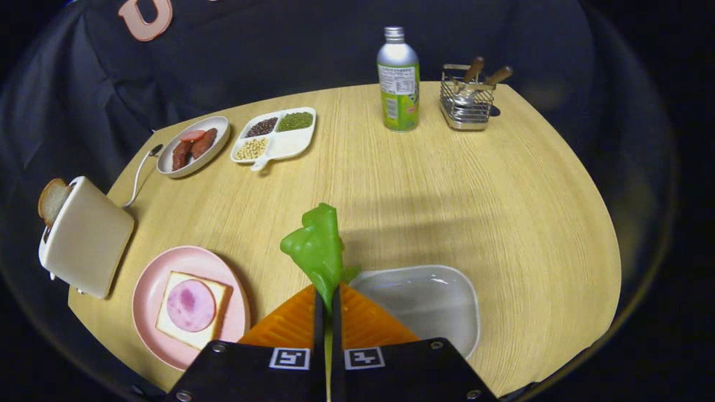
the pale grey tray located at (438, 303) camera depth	200 mm
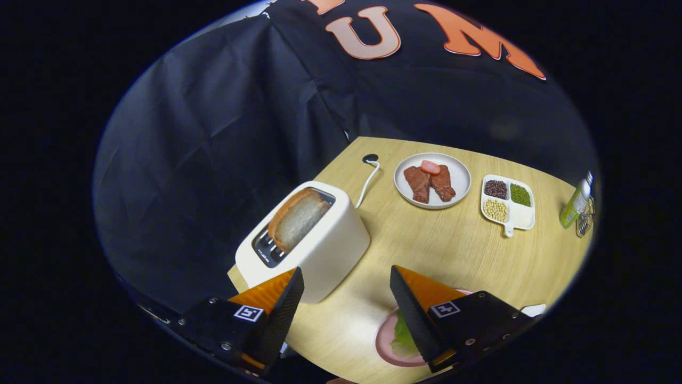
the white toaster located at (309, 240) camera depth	215 mm
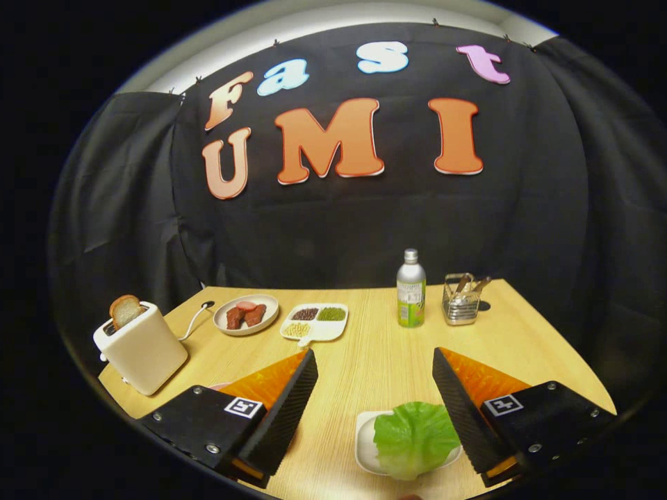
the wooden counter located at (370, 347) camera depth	418 mm
